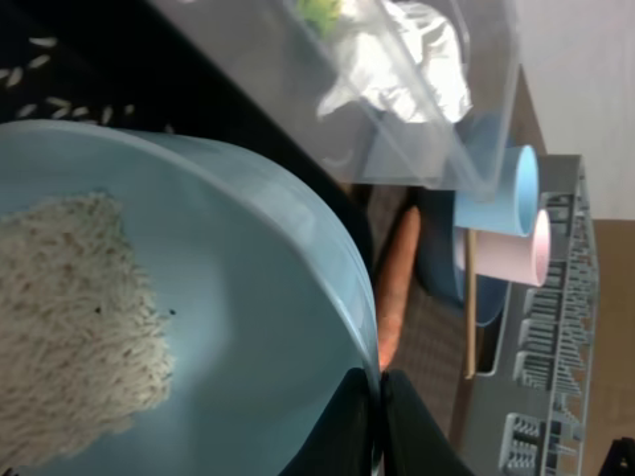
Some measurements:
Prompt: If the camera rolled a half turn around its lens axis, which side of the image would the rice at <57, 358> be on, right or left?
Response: right

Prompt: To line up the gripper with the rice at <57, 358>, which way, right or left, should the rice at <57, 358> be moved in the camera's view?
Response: right

